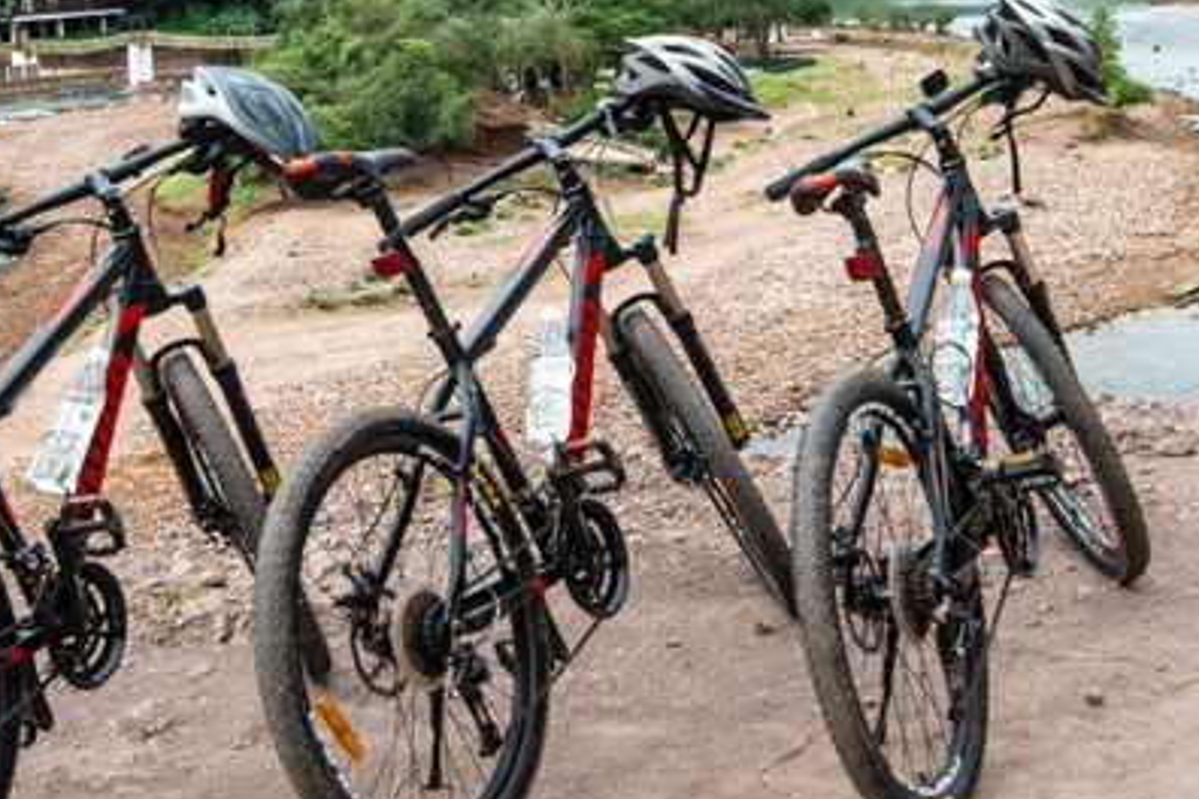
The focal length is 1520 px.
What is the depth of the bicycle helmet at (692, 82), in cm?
372.9
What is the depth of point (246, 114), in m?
3.502
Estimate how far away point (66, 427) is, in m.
3.254
